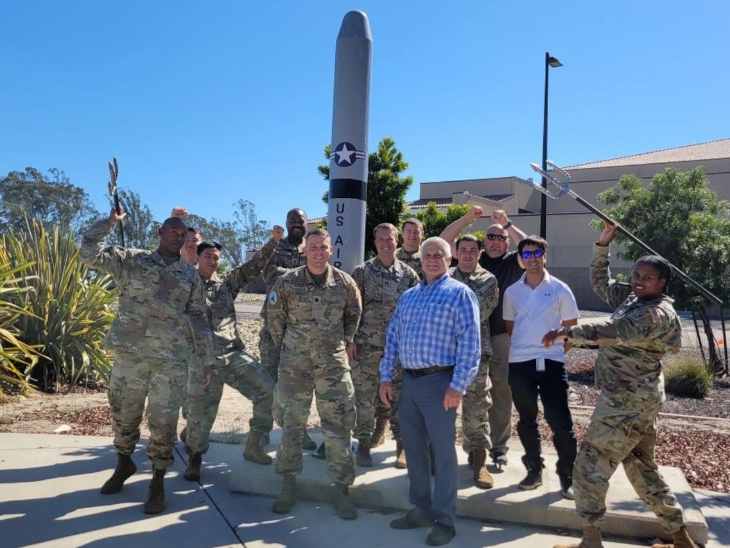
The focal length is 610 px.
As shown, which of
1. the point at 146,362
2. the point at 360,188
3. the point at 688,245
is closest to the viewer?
the point at 146,362

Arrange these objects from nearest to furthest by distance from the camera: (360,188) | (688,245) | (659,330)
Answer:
(659,330) < (360,188) < (688,245)

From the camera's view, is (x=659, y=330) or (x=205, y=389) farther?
(x=205, y=389)

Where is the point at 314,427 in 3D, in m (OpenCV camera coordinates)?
(-0.55, 1.66, 6.65)

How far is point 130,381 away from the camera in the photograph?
14.1 feet

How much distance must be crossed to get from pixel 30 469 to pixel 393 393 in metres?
2.97

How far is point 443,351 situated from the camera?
12.4ft

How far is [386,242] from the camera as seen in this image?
489cm

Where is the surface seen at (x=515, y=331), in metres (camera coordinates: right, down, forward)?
(1.09, 0.41, 4.47)

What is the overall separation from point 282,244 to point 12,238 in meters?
5.26

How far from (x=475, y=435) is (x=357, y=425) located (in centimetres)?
96

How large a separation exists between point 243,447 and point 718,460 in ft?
14.2

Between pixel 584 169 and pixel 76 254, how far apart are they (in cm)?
4040

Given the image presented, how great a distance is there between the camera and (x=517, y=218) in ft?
122

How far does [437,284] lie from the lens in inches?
155

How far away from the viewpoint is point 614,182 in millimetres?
41439

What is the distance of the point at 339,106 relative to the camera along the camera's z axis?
634cm

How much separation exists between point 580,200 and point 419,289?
1.68m

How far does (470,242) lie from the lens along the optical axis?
15.9 ft

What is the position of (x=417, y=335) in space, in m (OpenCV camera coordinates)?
(0.33, 0.38, 3.83)

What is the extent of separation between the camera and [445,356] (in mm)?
3777

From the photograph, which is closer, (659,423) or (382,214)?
(659,423)

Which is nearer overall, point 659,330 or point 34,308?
point 659,330
